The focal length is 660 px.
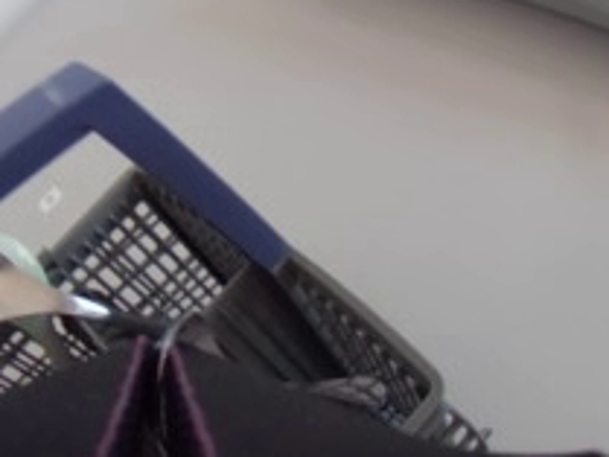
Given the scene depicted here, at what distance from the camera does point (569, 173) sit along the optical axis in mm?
311

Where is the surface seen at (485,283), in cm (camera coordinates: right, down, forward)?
(8.4, 2.6, 29.8)

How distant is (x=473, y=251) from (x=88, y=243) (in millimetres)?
176

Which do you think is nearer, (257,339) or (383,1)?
(257,339)

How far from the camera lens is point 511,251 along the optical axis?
11.86 inches

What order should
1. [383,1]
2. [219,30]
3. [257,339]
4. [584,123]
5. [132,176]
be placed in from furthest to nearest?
1. [219,30]
2. [383,1]
3. [584,123]
4. [132,176]
5. [257,339]

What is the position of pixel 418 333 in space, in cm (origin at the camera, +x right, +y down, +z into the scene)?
(5.3, 4.8, 29.7)

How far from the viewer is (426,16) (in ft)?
1.326

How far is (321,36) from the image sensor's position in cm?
43.0

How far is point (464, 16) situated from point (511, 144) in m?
0.107

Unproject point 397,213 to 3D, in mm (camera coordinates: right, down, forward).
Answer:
(48, -7, 335)

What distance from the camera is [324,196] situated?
0.358 m

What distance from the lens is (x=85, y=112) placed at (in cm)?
13.0

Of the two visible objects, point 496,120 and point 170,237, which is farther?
point 496,120

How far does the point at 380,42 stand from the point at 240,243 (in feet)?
0.854

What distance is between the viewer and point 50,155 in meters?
0.128

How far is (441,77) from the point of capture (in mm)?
373

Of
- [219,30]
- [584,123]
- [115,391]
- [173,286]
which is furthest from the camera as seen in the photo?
[219,30]

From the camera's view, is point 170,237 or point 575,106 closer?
point 170,237

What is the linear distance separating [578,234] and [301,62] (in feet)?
0.706

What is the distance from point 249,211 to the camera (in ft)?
0.598

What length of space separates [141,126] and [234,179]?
0.800 feet

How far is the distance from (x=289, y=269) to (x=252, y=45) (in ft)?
0.956
